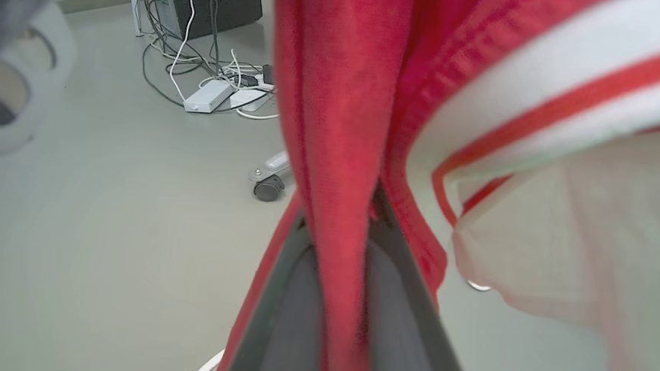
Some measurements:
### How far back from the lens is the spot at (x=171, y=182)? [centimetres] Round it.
90 centimetres, roughly.

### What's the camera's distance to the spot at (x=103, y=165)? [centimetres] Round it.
Roughly 95 centimetres.

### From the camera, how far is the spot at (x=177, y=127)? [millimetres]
1097 millimetres or so.

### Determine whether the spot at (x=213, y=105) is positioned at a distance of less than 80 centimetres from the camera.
no

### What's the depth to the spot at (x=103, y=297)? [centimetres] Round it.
The spot at (x=103, y=297) sits about 65 centimetres away.

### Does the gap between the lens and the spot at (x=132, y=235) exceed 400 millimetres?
yes

